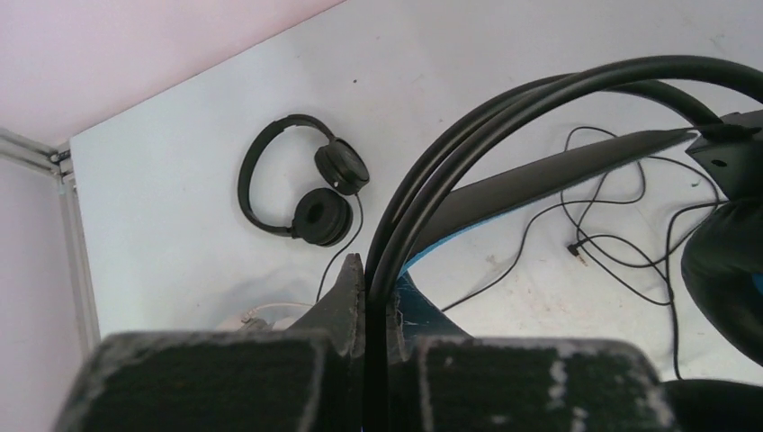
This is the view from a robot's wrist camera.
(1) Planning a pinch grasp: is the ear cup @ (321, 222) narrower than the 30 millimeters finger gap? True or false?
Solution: False.
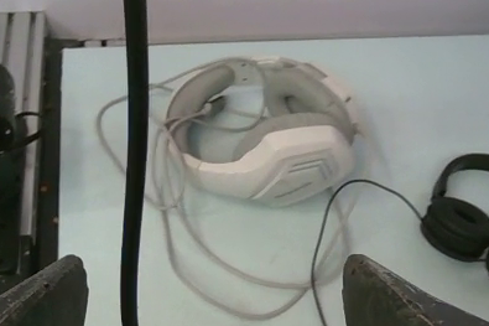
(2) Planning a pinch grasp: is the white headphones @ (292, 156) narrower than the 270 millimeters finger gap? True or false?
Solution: True.
